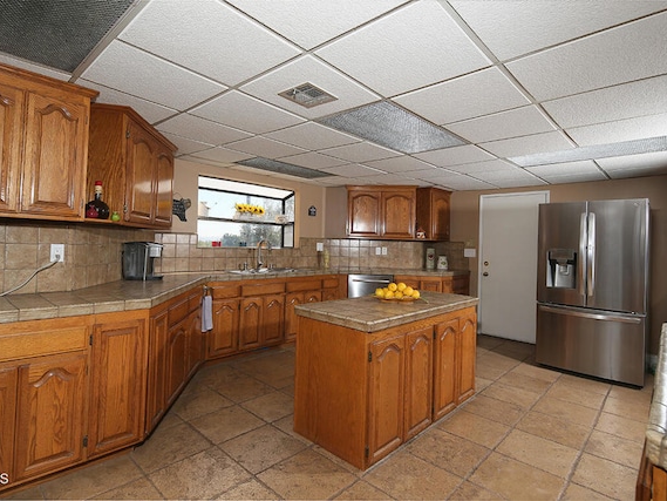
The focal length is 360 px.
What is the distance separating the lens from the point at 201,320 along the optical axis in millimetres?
3509

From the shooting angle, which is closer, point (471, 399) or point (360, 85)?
point (360, 85)

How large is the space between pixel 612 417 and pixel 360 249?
3.64 metres

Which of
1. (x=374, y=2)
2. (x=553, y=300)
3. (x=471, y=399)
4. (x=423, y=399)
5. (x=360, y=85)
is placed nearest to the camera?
(x=374, y=2)

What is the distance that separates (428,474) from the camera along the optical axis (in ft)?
6.72

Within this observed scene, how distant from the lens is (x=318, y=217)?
5.55 metres

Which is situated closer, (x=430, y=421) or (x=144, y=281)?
(x=430, y=421)

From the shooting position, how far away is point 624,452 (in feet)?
7.66

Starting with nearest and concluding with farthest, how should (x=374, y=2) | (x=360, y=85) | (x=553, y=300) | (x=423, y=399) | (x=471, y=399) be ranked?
(x=374, y=2), (x=360, y=85), (x=423, y=399), (x=471, y=399), (x=553, y=300)

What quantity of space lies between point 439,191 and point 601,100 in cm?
332

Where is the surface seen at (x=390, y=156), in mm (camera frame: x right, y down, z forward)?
(585, -956, 3698)

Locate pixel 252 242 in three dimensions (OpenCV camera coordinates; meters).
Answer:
(-1.08, -0.11, 4.85)

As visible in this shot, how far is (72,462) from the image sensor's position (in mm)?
1942

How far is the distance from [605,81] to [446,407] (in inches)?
90.7

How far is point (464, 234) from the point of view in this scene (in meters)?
5.71

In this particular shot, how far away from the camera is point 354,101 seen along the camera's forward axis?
233 centimetres

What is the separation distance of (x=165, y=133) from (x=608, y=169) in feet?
14.9

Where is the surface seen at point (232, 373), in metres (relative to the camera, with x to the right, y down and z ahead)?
(-0.99, 1.21, 3.57)

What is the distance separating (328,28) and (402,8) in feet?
1.05

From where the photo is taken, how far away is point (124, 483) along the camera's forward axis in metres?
1.91

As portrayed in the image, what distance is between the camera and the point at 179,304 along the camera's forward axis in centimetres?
282

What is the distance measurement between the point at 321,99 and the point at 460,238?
4108 millimetres

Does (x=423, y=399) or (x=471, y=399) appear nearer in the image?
(x=423, y=399)
